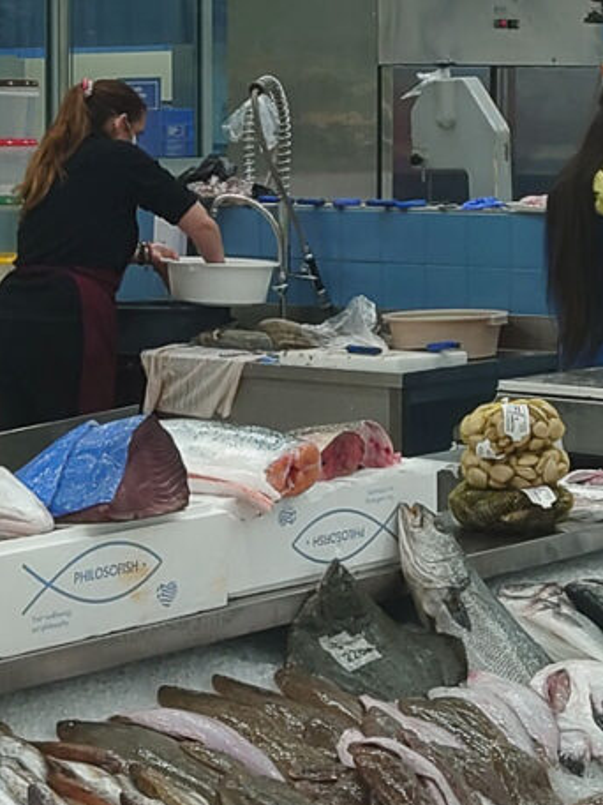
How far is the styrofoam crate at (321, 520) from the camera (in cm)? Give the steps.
Opposite edges: (229, 556), (437, 501)
Physical size ~ 31.4 cm
Apparent size = sqrt((437 - 229)**2 + (556 - 501)**2) = 215 px
Focal length ~ 2290 px
Depth = focal length * physical size / apparent size = 2290 * 31.4 / 215 = 334.4 cm
